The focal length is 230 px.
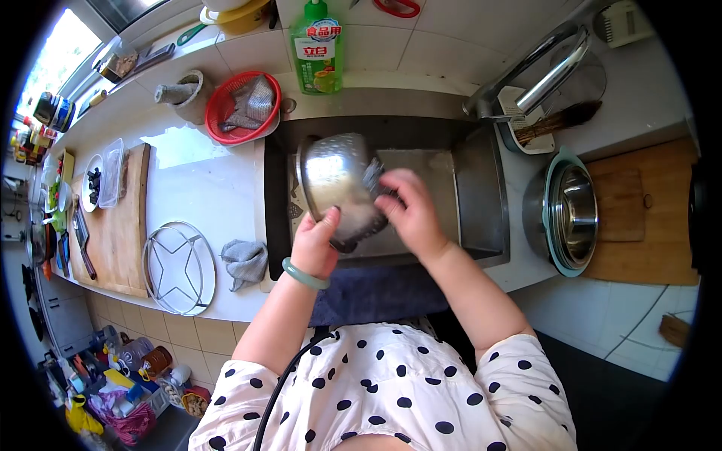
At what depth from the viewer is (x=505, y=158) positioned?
0.491m

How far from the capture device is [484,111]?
416 millimetres

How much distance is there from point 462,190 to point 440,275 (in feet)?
1.564

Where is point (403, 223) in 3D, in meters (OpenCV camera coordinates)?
(0.062, 0.009, 0.284)

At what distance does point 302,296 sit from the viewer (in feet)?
0.977

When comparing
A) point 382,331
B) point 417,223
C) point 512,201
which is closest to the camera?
point 417,223

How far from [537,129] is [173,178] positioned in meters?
0.893

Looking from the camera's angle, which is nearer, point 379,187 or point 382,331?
point 379,187

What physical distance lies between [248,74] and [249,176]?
0.230 meters

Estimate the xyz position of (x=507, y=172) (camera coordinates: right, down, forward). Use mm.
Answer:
(393, -112, 491)

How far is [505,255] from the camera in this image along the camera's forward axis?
0.483 m

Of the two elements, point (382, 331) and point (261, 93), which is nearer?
point (382, 331)

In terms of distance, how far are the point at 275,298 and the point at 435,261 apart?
0.716 ft

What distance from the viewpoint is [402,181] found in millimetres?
280

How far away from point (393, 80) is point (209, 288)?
2.102 feet

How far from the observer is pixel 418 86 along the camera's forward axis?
49.6cm

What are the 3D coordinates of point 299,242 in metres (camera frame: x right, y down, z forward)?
(-0.072, 0.034, 0.299)

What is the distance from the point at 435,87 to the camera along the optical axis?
0.499 m

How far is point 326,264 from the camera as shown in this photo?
1.035 feet

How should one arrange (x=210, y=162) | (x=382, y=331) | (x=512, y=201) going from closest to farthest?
(x=382, y=331) → (x=210, y=162) → (x=512, y=201)

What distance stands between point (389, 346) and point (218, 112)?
1.858ft

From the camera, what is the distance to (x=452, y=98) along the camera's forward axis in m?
0.528

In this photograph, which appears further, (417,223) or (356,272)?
(356,272)
